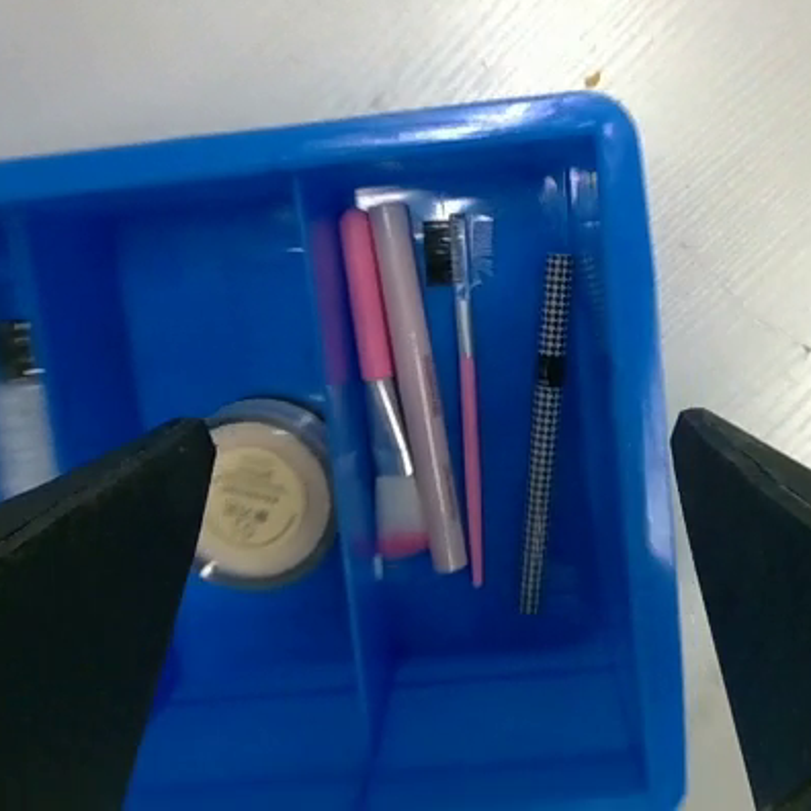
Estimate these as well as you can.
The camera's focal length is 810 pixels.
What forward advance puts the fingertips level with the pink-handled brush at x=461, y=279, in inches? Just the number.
4

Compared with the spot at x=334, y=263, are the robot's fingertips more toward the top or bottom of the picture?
bottom

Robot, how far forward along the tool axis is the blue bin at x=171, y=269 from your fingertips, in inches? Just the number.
5

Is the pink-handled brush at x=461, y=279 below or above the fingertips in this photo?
above

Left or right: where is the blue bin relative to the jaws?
left

